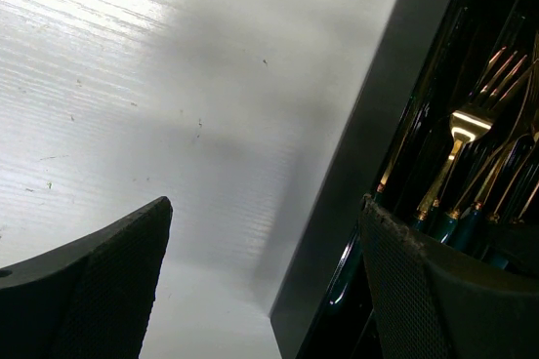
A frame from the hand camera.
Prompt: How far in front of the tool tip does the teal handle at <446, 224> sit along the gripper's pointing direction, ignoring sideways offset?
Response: Around 1.5 in.

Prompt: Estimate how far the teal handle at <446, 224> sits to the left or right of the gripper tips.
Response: Right 4.3 in.

